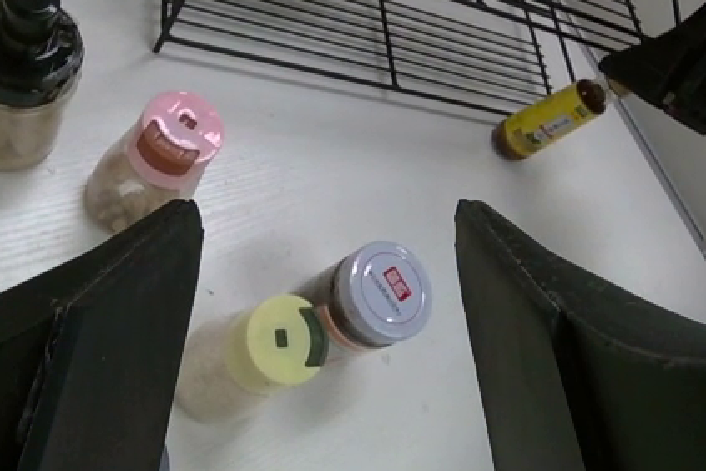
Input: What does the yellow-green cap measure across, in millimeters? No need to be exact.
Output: 54 mm
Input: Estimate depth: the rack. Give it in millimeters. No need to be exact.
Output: 675 mm
